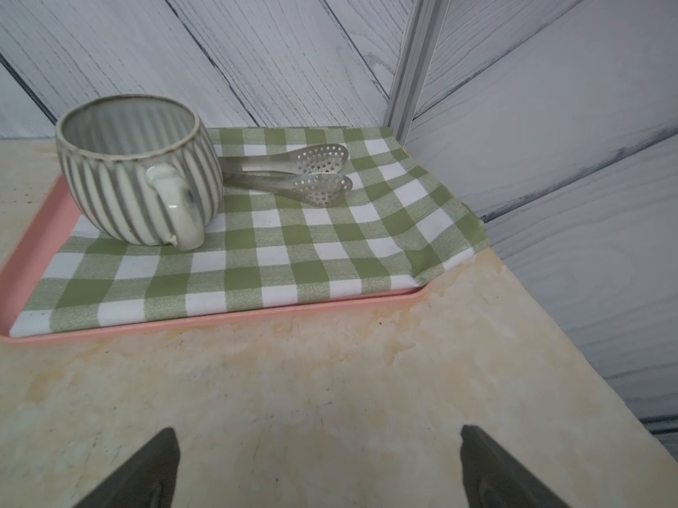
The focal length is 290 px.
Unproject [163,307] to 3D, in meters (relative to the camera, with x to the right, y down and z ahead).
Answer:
(-0.110, 0.031, 0.170)

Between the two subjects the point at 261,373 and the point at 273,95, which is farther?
the point at 273,95

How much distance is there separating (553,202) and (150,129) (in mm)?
364

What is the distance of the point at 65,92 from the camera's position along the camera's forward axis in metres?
0.307

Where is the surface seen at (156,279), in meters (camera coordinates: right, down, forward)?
(-0.124, 0.016, 0.186)

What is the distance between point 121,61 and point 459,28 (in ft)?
1.276

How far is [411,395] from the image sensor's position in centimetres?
18.2

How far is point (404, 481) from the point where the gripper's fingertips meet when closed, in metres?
0.091

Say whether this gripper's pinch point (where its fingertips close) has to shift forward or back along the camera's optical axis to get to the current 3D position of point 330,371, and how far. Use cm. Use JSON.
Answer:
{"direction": "forward", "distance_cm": 9.0}

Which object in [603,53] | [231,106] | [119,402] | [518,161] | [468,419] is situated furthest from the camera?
[231,106]

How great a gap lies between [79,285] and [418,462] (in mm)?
231

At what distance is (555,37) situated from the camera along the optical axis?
0.275 meters

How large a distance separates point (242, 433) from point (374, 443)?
75 mm

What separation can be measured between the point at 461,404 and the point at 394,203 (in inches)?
6.62

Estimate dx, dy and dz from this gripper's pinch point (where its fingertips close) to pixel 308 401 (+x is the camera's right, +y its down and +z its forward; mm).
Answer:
(-14, 29, 76)

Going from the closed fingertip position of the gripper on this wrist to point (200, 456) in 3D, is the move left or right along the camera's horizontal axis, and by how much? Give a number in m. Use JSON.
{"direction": "left", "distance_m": 0.067}

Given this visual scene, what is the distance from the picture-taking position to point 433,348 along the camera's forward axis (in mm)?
208

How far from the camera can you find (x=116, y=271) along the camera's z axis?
0.615 ft

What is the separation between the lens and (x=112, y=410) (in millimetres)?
146

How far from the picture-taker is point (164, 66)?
324 mm

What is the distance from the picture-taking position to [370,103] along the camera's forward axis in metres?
0.420

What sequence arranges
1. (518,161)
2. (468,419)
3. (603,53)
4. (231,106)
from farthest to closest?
1. (231,106)
2. (518,161)
3. (603,53)
4. (468,419)

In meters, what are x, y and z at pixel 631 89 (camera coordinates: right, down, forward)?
(0.220, -0.116, 0.235)

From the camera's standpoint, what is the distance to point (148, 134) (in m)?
0.223

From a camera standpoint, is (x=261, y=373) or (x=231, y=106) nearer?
(x=261, y=373)

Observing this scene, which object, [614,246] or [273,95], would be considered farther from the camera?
[273,95]

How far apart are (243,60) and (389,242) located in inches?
11.01
